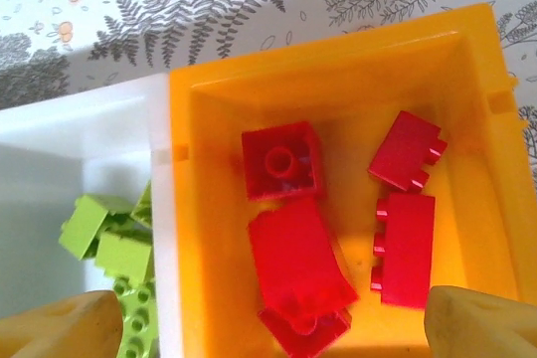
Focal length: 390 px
Which one's closer to my fingers, the white bin at column 37, row 149 or the orange bin at column 328, row 44? Answer in a sentence.

Closest is the orange bin.

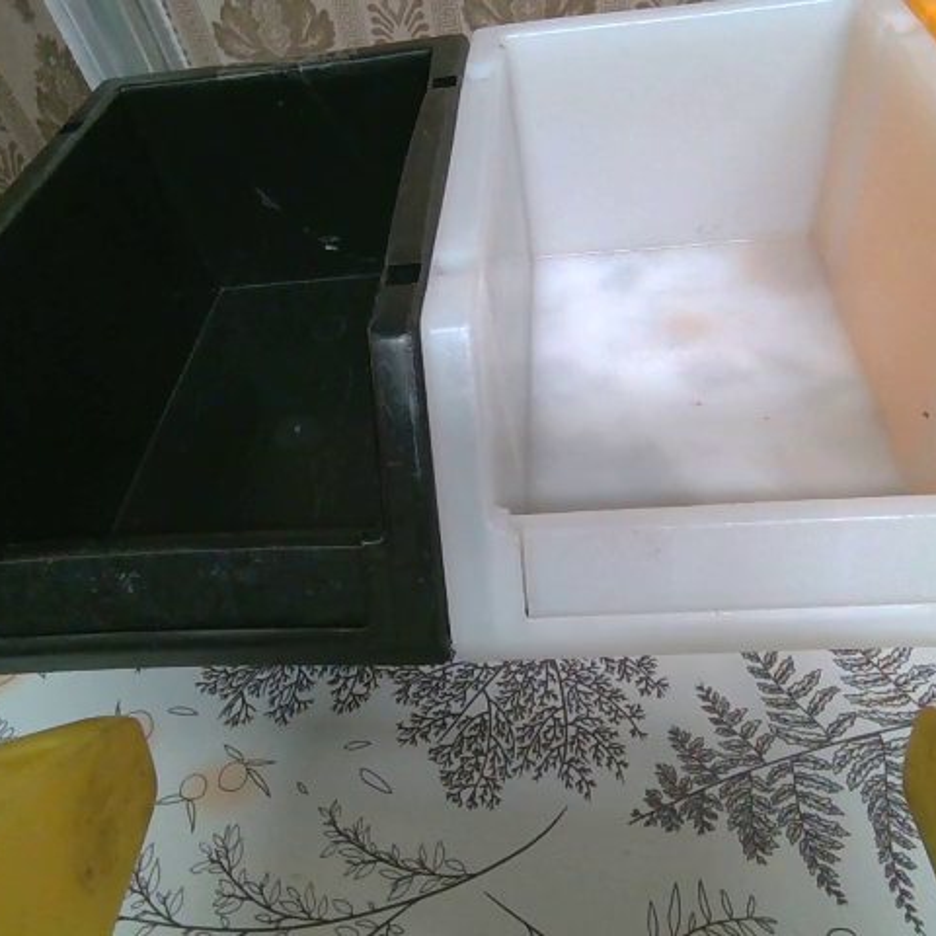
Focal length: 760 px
Which one's closer to my fingers, the black bin at column 174, row 371 or the white bin at column 720, row 351? Answer in a sentence.

Closest is the white bin.

